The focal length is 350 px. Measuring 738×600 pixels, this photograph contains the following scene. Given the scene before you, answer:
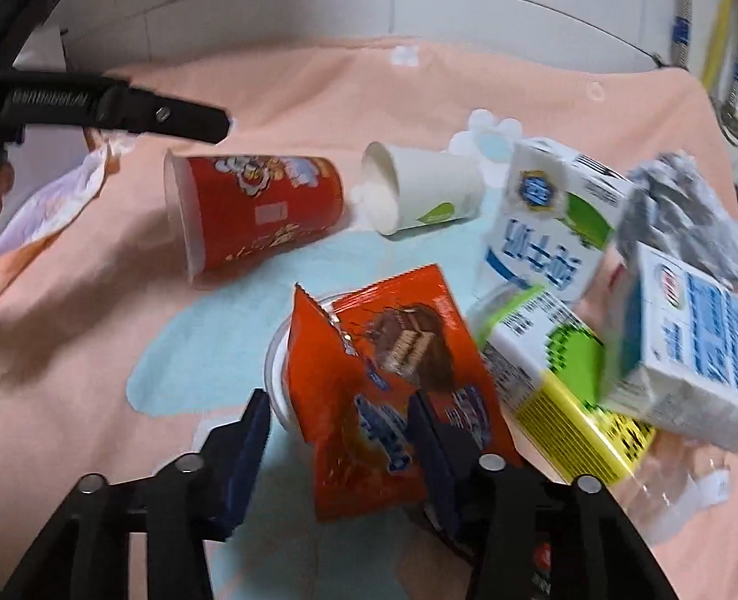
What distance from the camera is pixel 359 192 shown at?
31.1 cm

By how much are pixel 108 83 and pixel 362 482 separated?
16.2 centimetres

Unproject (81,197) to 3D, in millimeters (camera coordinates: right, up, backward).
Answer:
(-335, 126, -291)

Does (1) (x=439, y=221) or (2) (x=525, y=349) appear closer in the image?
(2) (x=525, y=349)

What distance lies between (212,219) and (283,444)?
0.13 metres

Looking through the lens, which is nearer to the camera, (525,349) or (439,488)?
(439,488)

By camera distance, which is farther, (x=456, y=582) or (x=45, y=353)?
(x=45, y=353)

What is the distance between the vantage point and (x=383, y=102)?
33.6 centimetres

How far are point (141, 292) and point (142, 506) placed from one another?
189mm

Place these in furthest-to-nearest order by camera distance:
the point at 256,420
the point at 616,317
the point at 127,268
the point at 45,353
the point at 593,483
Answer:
the point at 127,268
the point at 45,353
the point at 616,317
the point at 256,420
the point at 593,483

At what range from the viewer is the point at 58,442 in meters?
0.12

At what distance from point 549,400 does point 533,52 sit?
0.40 meters

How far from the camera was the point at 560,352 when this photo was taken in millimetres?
139

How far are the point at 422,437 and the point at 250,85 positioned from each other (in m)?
0.41

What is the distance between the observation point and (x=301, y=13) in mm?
297

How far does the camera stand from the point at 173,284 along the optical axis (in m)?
0.21

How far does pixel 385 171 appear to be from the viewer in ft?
0.87

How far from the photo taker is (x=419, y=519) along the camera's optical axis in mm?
127

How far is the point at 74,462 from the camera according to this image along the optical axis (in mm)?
118

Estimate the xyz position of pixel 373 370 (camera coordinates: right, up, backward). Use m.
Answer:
(0.002, -0.030, -0.146)

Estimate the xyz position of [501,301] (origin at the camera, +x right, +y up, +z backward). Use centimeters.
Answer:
(6.6, -0.1, -16.3)

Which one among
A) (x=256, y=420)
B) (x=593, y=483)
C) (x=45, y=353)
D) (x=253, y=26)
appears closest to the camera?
(x=593, y=483)

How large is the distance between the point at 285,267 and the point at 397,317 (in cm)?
9.9
